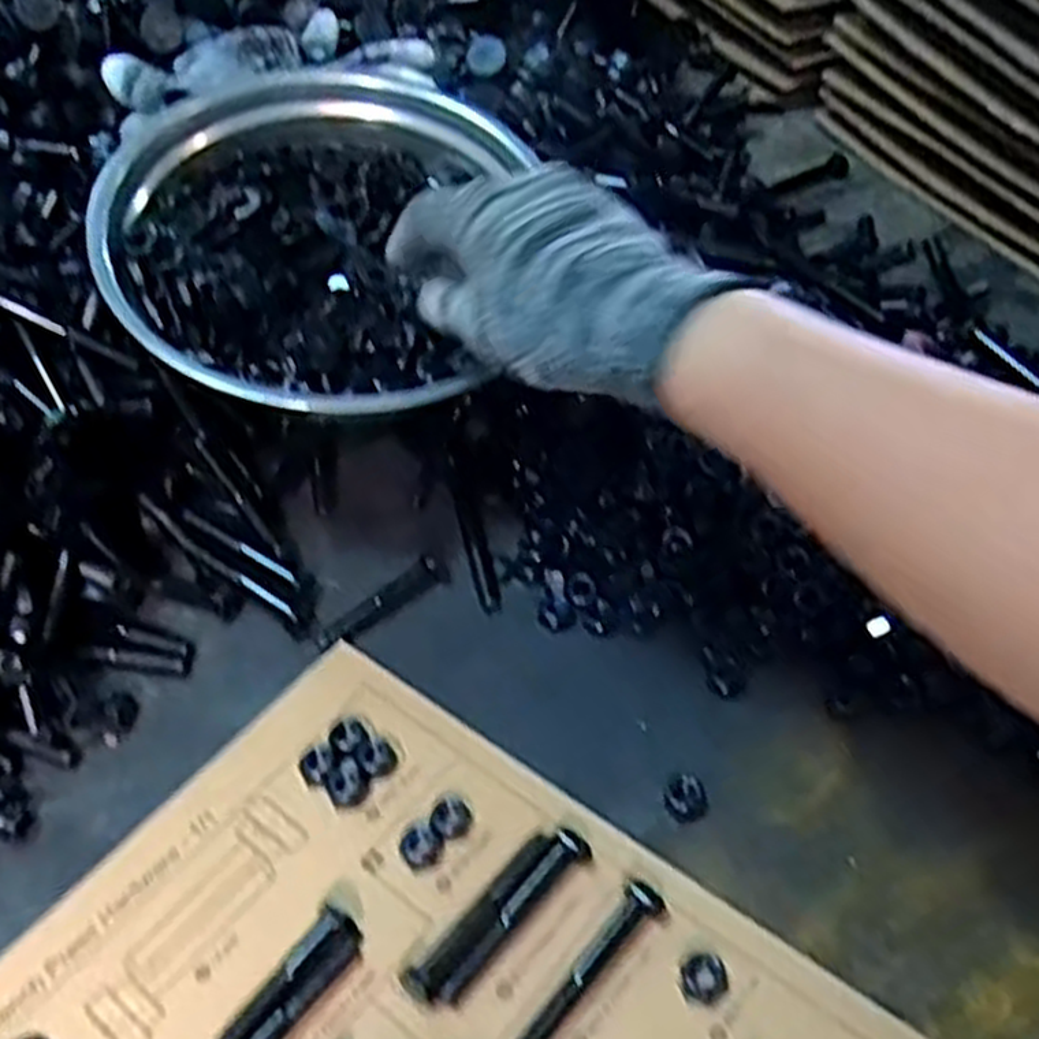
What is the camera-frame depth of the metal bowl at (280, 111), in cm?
52.2
